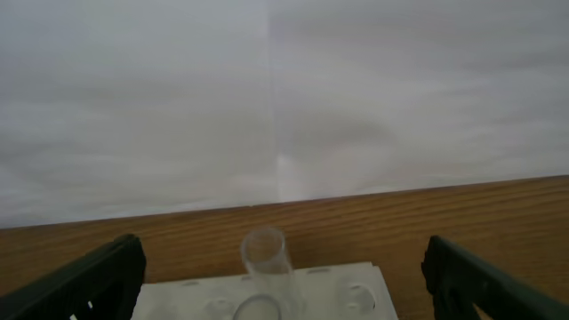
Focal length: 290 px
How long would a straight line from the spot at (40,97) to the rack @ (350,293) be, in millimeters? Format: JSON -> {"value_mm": 271}
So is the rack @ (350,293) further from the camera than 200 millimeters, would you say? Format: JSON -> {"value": false}
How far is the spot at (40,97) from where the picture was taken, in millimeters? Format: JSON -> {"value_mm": 232}
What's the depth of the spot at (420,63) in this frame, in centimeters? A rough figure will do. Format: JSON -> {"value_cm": 24}
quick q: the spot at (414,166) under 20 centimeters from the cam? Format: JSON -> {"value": false}
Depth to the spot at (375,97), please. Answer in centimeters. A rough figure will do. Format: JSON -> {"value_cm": 25}
